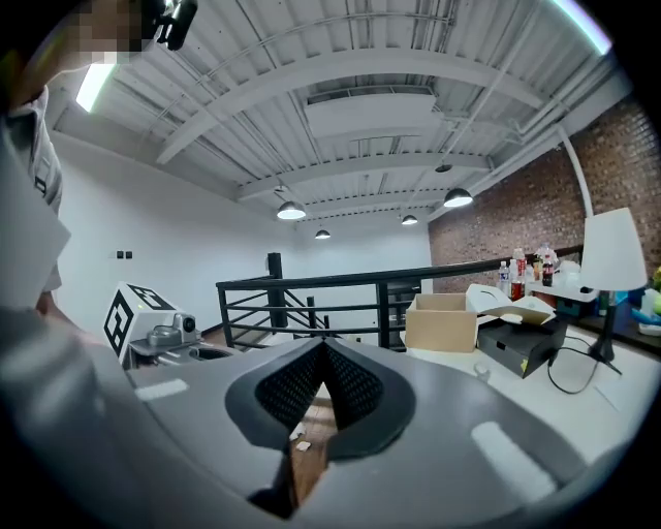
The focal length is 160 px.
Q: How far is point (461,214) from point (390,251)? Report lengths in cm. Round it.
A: about 292 cm
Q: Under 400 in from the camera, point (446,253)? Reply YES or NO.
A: YES
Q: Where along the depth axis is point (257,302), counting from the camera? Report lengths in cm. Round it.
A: about 386 cm
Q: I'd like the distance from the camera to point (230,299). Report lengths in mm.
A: about 2984 mm
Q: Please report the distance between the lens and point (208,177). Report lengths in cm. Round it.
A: about 234 cm
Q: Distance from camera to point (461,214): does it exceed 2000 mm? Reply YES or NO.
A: YES
